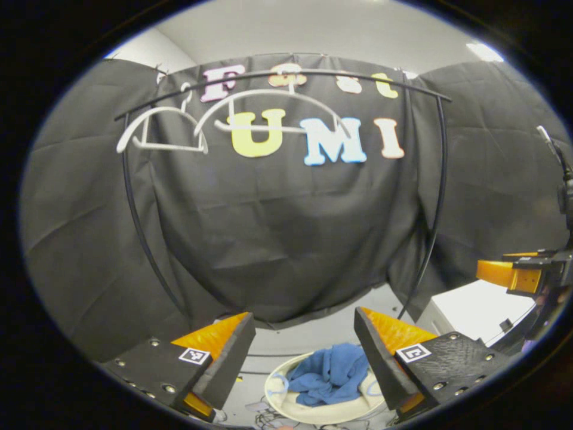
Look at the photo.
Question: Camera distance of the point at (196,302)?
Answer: approx. 40.7 in

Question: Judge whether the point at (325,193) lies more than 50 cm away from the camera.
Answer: yes

